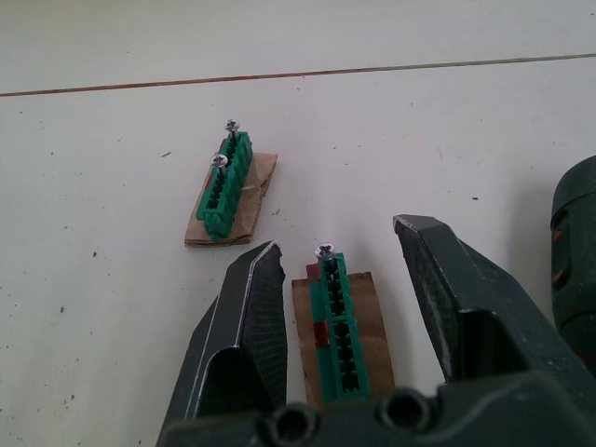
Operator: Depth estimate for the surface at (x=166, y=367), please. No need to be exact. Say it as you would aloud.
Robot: ten centimetres
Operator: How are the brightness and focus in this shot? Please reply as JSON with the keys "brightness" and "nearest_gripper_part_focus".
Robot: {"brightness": "moderate", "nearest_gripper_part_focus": "blurry"}
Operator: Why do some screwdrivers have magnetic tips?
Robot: A magnetic tip helps hold a steel screw in place while you line it up and drive it.
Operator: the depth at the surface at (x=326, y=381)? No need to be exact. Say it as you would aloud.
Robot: nine centimetres
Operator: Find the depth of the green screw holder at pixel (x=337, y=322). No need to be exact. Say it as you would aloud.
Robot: ten centimetres
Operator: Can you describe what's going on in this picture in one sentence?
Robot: A dark two-fingered gripper is positioned around a green slotted piece on a bit of cardboard, with a similar green piece holding two screws farther back on a pale surface.
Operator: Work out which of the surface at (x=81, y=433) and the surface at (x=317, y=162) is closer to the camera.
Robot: the surface at (x=81, y=433)
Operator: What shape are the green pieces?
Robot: Long, narrow rectangular blocks
